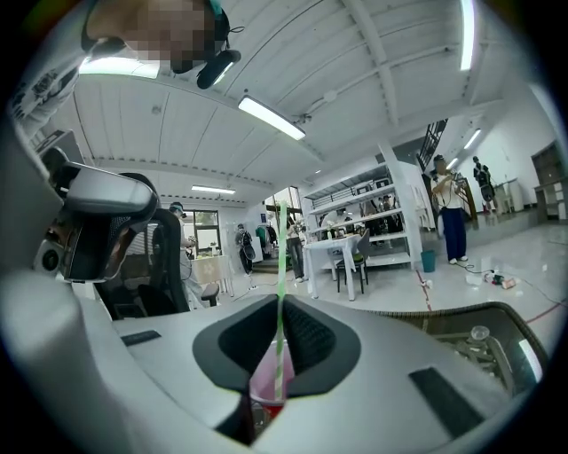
Using depth, how far is the spot at (174, 174) from the spot at (405, 221) (feet)?

Best guess: 13.9 feet.

How far back from the spot at (263, 291) is the spot at (215, 225) along the optical axis (feet)?

My estimate is 7.4 feet.

Where along the depth axis is the spot at (263, 185), counting from the camera (feet)?

It's roughly 12.2 feet from the lens.

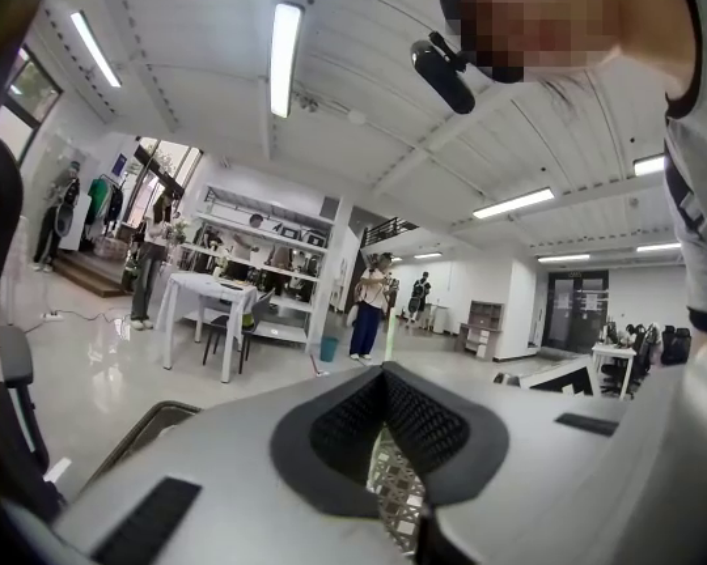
Using depth, how far is the spot at (403, 161) from the spot at (495, 247) (feet)?

Best guess: 9.0 feet.

How far back from the spot at (338, 148) is the spot at (478, 285) along the optical axis (feet)?

My estimate is 4.4 feet.

Where along the depth axis is the spot at (495, 247), counting from the camera (feet)?

It's roughly 11.2 feet from the lens.

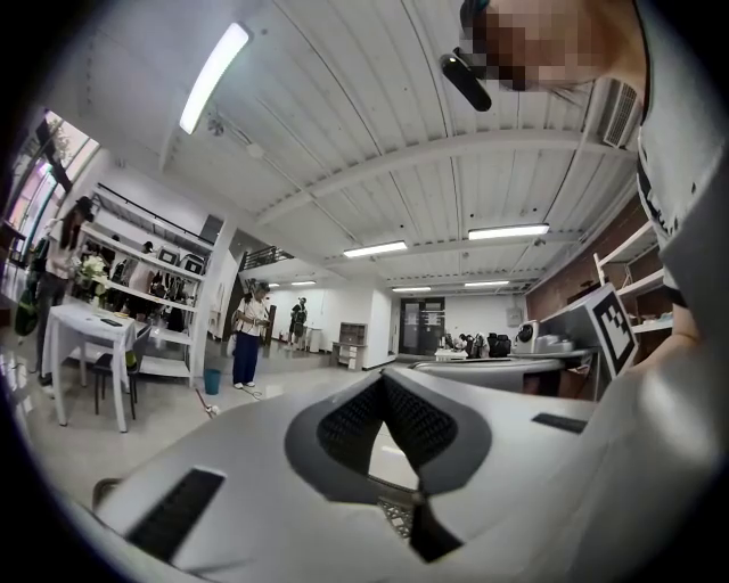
Using depth, how far is the spot at (439, 219) from the spot at (506, 251) (feet)?

Best guess: 5.7 feet.

Where along the depth axis is the spot at (246, 267), counting from the camera (feet)?

It's roughly 16.0 feet from the lens.

